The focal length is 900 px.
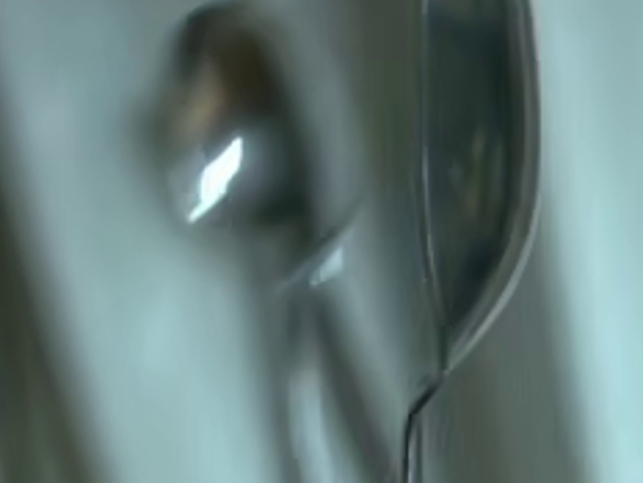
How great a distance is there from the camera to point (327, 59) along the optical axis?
0.756 feet

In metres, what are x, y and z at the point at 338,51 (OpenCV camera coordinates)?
(0.005, -0.047, 0.230)

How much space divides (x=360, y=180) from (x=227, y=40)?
4.7 cm

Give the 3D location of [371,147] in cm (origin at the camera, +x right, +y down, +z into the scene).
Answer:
(1.3, -2.3, 23.2)

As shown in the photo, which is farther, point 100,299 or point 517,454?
point 517,454

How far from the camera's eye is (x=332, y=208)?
0.766 feet

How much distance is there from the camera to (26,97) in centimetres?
19.3

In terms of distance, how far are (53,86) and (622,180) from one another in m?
0.14

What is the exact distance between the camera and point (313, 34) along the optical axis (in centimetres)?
23.0

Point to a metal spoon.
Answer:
(476,144)

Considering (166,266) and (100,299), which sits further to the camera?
(166,266)

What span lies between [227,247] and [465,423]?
0.08m

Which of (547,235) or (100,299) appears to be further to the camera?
(547,235)

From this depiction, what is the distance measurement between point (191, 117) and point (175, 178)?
0.051ft

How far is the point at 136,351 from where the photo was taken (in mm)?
216

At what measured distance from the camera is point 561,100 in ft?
0.75

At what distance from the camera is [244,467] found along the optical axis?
0.24 metres

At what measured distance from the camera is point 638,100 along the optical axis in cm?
22.9
